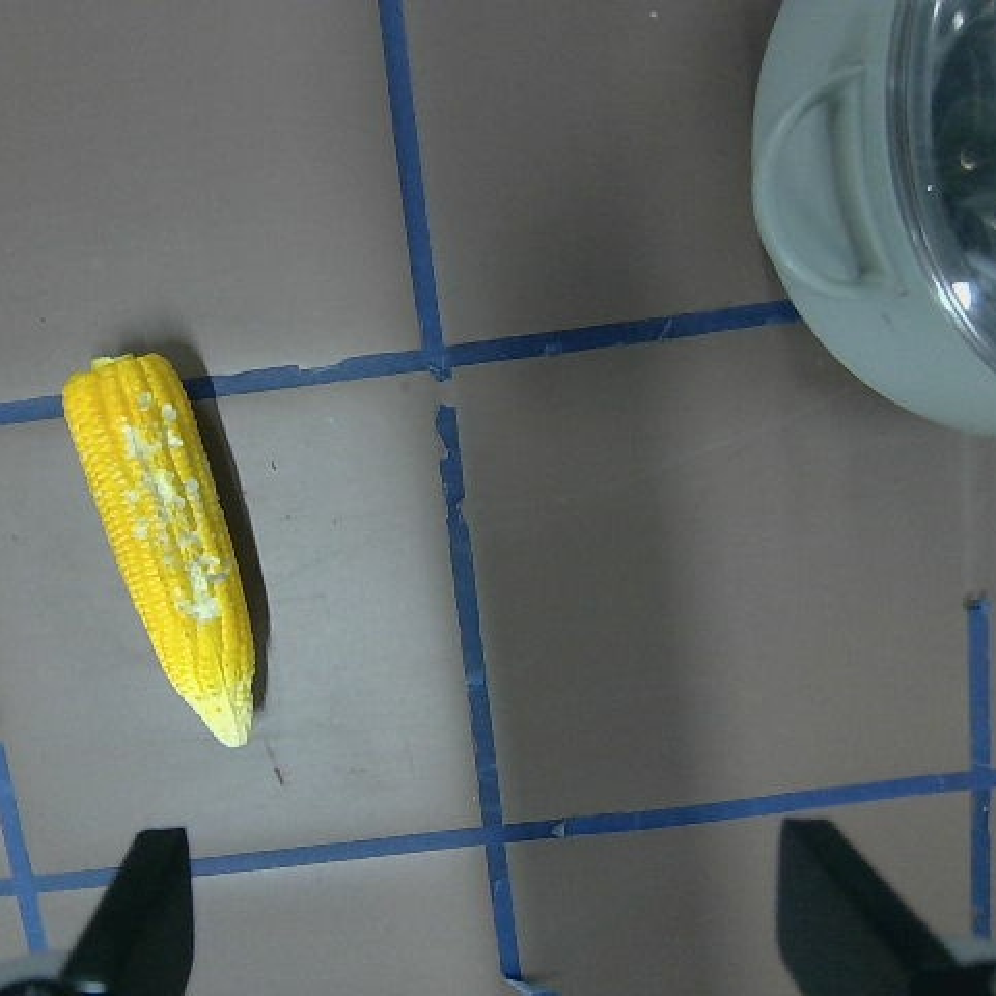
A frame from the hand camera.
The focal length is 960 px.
**how long the corn at (127, 409) is? In centimeters, please. No need to be exact.**
18

**How much is the width of the corn at (127, 409)? In centimeters, please. No need to be exact.**
5

**Need depth of the corn at (127, 409) from the camera. In centimeters, please. No need to be exact.**
39

